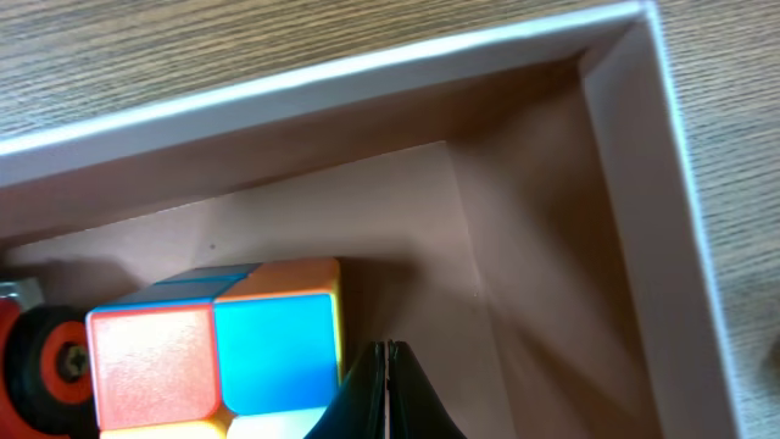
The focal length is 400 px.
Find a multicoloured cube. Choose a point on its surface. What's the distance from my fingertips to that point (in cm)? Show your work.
Where the fingertips would meet: pixel (386, 361), depth ≈ 9.5 cm
Multicoloured cube: pixel (221, 339), depth ≈ 8.1 cm
Forward = object depth - fingertip depth = 8.1 - 9.5 = -1.4 cm
Right of the fingertips ≈ -3.4 cm
Down from the fingertips ≈ -0.9 cm
Straight-line distance = sqrt(forward^2 + right^2 + down^2) = sqrt((-1.4)^2 + (-3.4)^2 + (-0.9)^2) = 3.8 cm
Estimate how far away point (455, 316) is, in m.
0.14
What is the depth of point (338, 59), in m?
0.13
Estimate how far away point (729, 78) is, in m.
0.15
